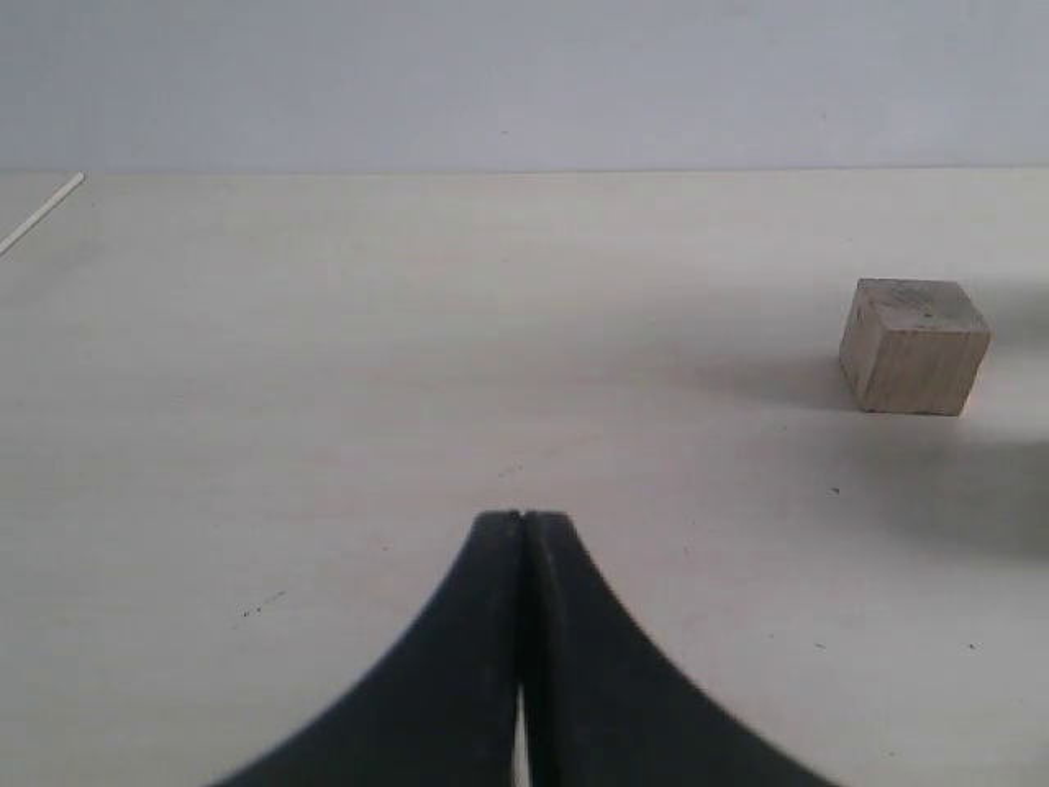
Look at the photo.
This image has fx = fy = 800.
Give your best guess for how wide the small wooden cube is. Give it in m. 0.070
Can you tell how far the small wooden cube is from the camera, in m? 0.384
